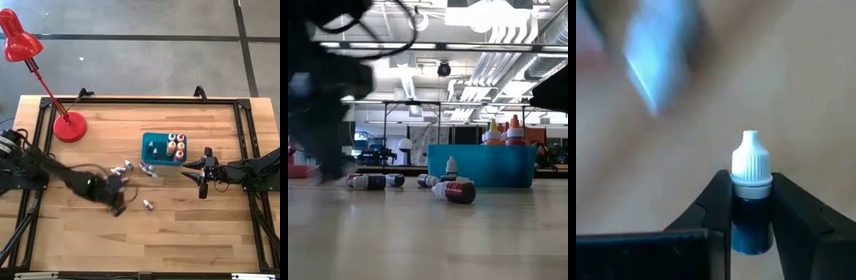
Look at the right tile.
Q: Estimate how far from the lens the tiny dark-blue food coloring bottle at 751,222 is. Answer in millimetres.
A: 86mm
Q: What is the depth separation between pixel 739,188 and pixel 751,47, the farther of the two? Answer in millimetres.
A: 31mm
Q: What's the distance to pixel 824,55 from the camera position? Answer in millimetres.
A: 121mm
